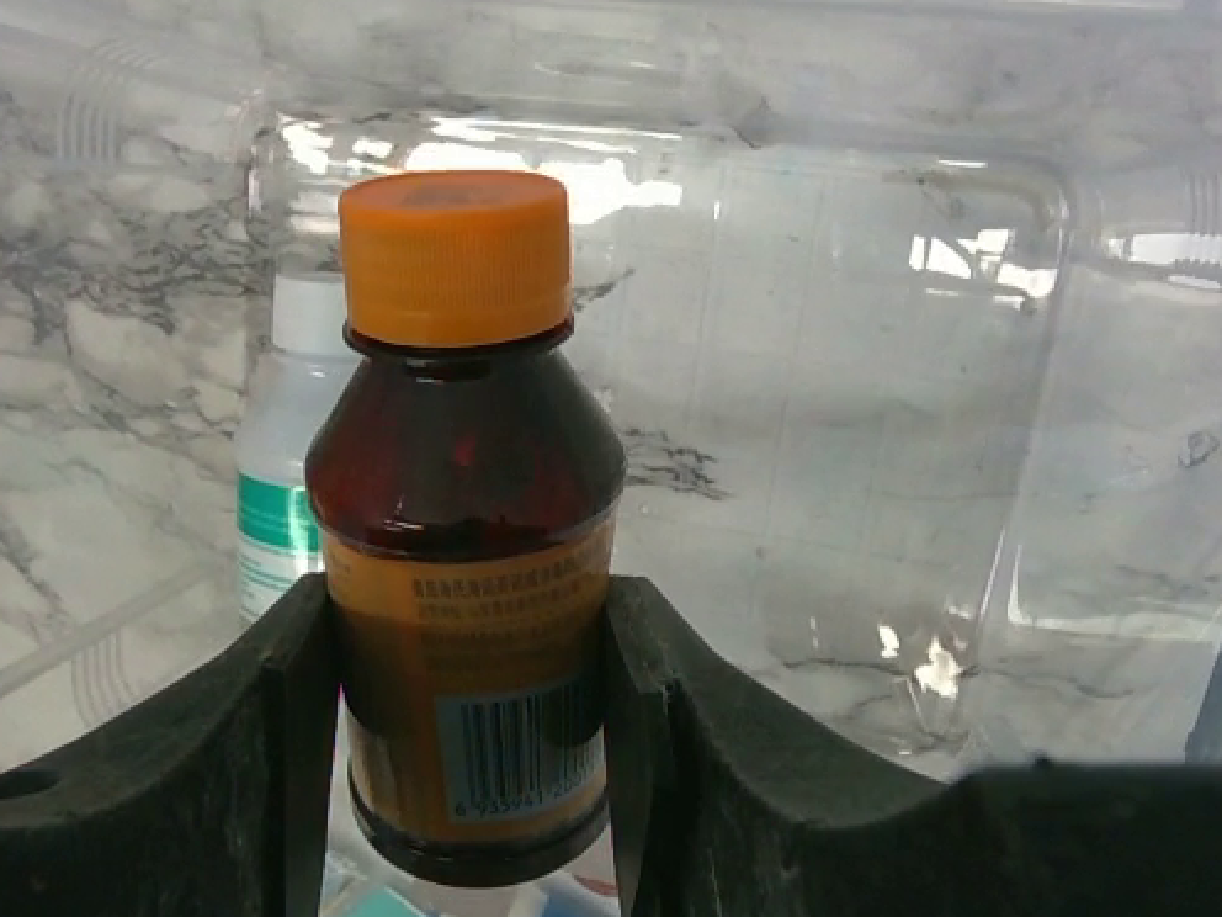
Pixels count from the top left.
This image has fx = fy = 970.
1. The orange cap — how wide is it in reality?
A: 53 mm B: 27 mm C: 37 mm
B
2. Identify whichever of the brown bottle at (461, 464) and the white bottle at (304, 373) lies farther from the camera.
A: the white bottle B: the brown bottle
A
3. What depth does the camera see the orange cap at?
A: 52 mm B: 75 mm C: 108 mm
C
